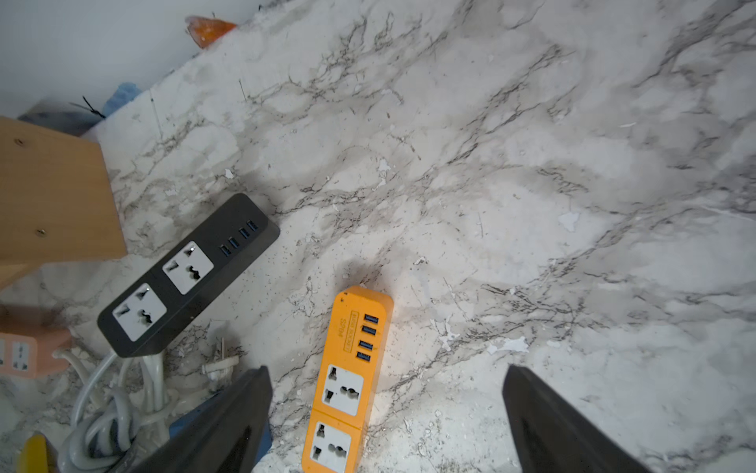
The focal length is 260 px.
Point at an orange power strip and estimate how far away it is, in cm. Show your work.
Pixel: (363, 308)
Edge pixels: (318, 376), (375, 388)
Size in the image = sqrt((375 - 318)^2 + (388 - 376)^2) = 58 px
Physical size: about 5.2 cm
Depth = focal length * physical size / size in the image = 260 * 5.2 / 58 = 23.3 cm
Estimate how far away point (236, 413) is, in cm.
8.0
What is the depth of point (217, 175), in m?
0.305
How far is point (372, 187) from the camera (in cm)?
26.1
